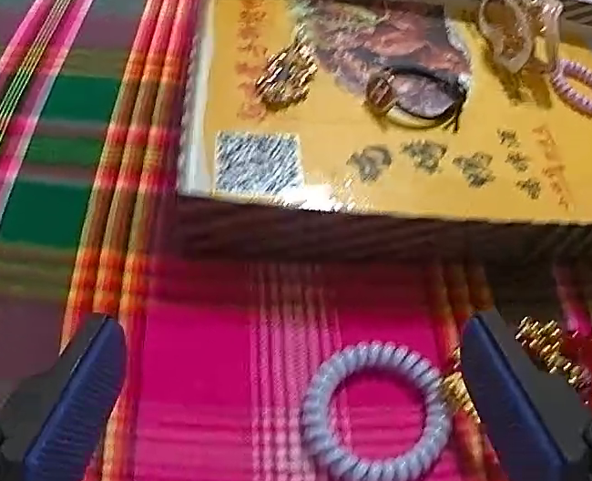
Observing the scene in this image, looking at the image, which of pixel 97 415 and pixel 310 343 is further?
pixel 310 343

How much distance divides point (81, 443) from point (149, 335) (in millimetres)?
107

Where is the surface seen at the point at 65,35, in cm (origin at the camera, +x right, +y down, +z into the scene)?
(-13.8, -11.8, 29.5)

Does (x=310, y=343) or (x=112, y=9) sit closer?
(x=310, y=343)

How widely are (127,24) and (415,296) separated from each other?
0.232 metres

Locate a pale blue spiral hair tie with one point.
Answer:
[365,414]

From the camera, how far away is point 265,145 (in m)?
0.260

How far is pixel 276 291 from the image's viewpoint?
217 mm

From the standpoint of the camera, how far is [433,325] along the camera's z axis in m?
0.219

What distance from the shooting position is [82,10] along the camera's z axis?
1.031ft

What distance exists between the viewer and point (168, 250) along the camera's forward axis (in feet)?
0.721

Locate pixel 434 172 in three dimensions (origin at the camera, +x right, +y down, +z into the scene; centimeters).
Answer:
(6.8, -3.2, 26.6)

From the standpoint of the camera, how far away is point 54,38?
0.292m

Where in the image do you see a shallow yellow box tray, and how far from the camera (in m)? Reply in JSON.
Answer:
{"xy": [577, 171], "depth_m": 0.287}

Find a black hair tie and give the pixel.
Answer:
[418, 94]

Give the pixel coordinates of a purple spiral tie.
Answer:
(582, 87)

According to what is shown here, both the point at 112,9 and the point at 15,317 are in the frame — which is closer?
the point at 15,317

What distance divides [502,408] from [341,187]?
0.549 ft

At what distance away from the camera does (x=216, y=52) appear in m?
0.301

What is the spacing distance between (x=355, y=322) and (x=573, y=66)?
266mm

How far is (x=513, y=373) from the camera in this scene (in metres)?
0.094
